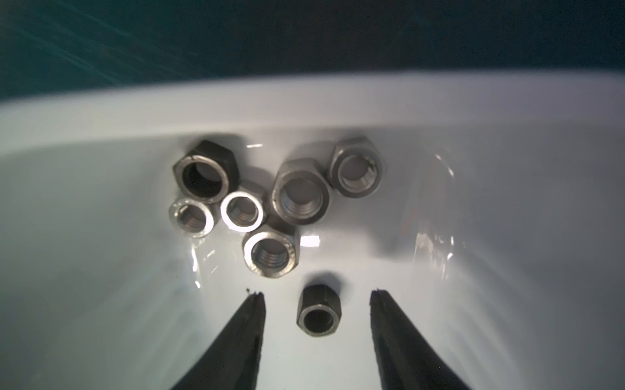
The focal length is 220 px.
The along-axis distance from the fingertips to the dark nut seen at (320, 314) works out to 0.4 in.
